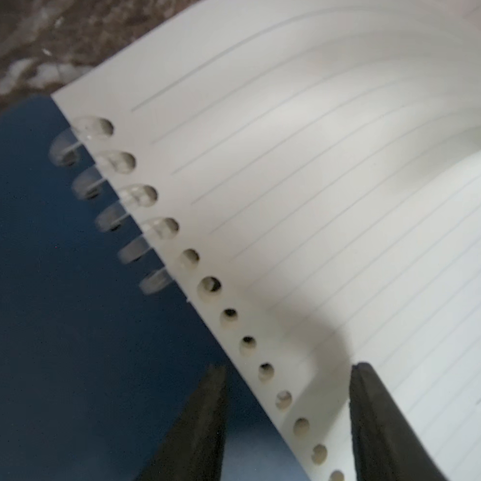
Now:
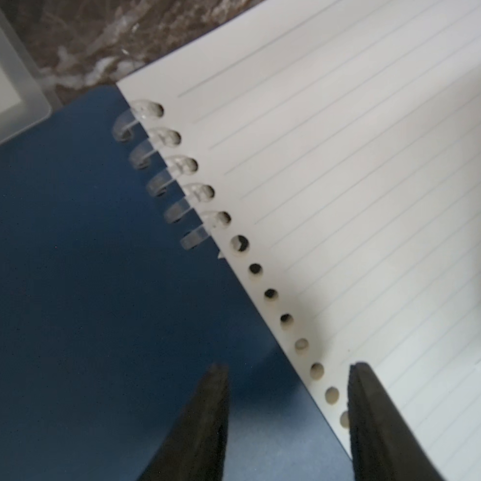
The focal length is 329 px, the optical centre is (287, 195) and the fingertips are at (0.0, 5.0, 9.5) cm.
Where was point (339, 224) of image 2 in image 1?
[325, 256]
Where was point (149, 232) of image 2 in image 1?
[103, 275]
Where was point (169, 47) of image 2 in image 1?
[104, 45]
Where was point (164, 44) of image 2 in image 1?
[97, 42]
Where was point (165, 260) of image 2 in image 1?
[124, 307]
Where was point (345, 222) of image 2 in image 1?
[331, 254]
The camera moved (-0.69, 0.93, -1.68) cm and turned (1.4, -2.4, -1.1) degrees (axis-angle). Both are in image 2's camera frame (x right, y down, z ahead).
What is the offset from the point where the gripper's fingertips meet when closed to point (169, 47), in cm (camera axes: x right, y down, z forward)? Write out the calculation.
In image 1: (104, 45)
Lens distortion: small
Without the rotation = (104, 45) rotated by (-1.4, 2.4, 1.1) degrees = (126, 54)
Disparity in x = 126 - 169 = -43 px
Pixels from centre = 126 - 287 = -161 px
Depth = (focal length · move right - pixels from centre · move ahead) / disparity = (329 · (-0.69) - (-161) · (-1.68)) / (-43) = (-227.01 - 270.48) / (-43) = -497.49 / (-43) = 11.6 cm
Right of the camera ≈ -4.2 cm
Down from the camera ≈ -4.9 cm
Offset = (right, down, depth) - fingertips = (-4.2, -4.9, 11.6) - (0.0, 5.0, 9.5) = (-4.2, -9.9, 2.1) cm
If I closed now, would that point be between the fingertips? no
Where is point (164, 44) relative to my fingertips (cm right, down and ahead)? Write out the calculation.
In image 1: (97, 42)
Lens distortion: small
Without the rotation = (97, 42) rotated by (-1.4, 2.4, 1.1) degrees = (120, 52)
Disparity in x = 120 - 164 = -44 px
Pixels from centre = 120 - 287 = -167 px
Depth = (focal length · move right - pixels from centre · move ahead) / disparity = (329 · (-0.69) - (-167) · (-1.68)) / (-44) = (-227.01 - 280.56) / (-44) = -507.57 / (-44) = 11.5 cm
Right of the camera ≈ -4.3 cm
Down from the camera ≈ -5.0 cm
Offset = (right, down, depth) - fingertips = (-4.3, -5.0, 11.5) - (0.0, 5.0, 9.5) = (-4.3, -10.0, 2.0) cm
If I closed now, would that point be between the fingertips? no
